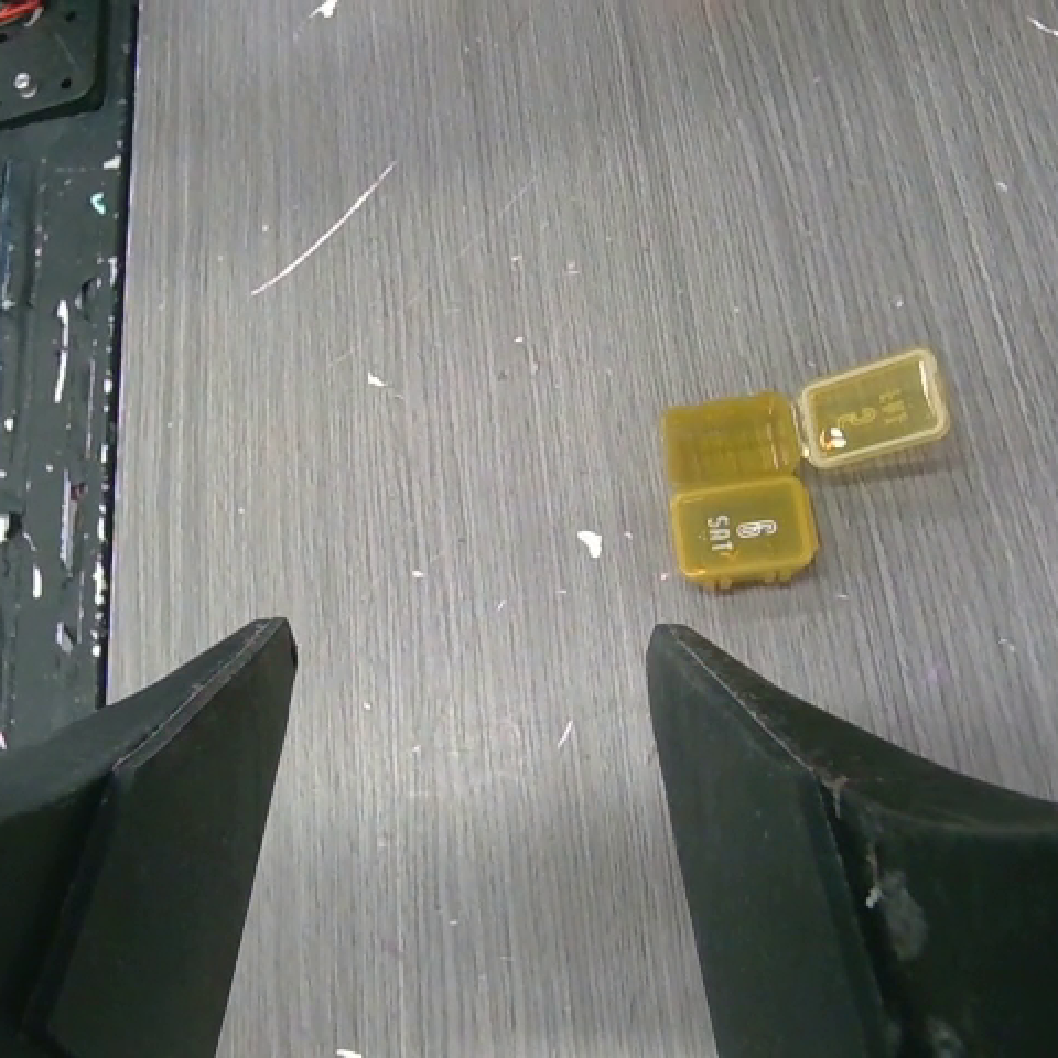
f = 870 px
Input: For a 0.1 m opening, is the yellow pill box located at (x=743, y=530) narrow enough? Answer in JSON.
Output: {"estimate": true}
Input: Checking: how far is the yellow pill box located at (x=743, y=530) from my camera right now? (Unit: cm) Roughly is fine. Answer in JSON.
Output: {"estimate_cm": 26}
